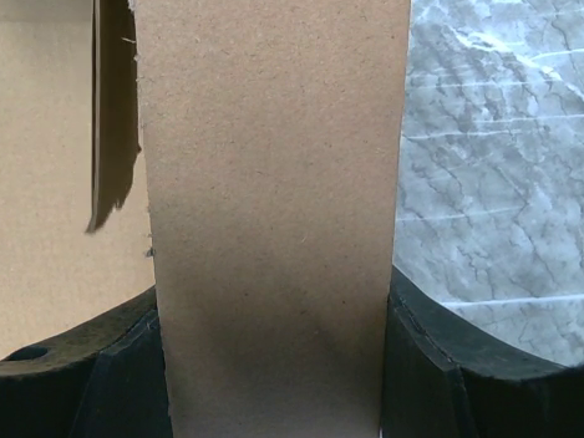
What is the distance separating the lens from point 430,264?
20.9 centimetres

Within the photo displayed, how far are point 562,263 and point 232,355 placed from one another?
0.168 m

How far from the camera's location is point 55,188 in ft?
0.633

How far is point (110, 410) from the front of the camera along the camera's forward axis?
7.9 centimetres

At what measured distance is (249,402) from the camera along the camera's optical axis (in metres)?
0.110

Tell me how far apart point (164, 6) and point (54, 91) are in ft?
0.408

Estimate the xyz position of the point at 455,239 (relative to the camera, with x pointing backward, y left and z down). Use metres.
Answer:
(-0.206, -0.069, 0.009)

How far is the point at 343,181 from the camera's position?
3.76 inches

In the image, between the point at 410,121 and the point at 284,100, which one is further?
the point at 410,121

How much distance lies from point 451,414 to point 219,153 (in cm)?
5.6

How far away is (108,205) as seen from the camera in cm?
19.4

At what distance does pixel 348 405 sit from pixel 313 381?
1.1cm

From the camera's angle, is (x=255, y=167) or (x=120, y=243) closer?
(x=255, y=167)

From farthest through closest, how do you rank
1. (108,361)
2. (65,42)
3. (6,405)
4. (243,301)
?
(65,42) > (243,301) > (108,361) > (6,405)

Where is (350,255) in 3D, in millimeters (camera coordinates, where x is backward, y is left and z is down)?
(-101, -12, 8)

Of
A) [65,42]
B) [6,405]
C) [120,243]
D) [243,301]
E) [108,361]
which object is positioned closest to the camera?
[6,405]

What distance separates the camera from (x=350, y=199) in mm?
97

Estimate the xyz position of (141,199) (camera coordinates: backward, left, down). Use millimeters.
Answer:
(-194, 59, -8)

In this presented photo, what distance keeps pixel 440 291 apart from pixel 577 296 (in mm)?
62

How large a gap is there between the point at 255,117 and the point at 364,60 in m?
0.023

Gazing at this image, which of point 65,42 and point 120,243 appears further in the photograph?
point 120,243

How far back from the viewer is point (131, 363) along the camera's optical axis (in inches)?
3.43

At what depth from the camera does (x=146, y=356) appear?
95 millimetres
